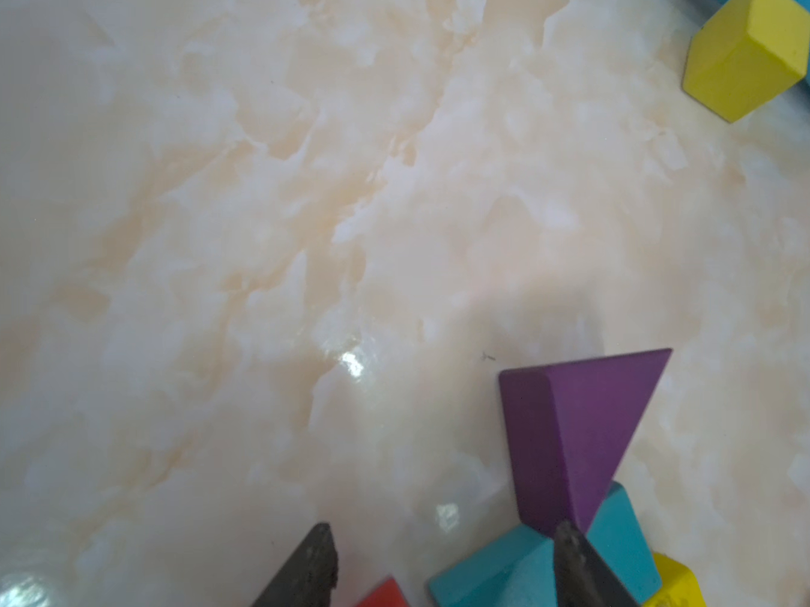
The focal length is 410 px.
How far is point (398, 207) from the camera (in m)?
0.125
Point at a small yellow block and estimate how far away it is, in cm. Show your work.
Position in the image: (747, 62)
Edge pixels: (712, 17), (785, 90)
Span in pixels = sqrt((785 - 712)^2 + (90 - 17)^2) = 103 px
Actual span ≈ 4.0 cm
Distance = focal length * actual span / span in pixels = 410 * 4.0 / 103 = 15.9 cm
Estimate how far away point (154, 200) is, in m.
0.105
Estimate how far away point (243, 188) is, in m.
0.112
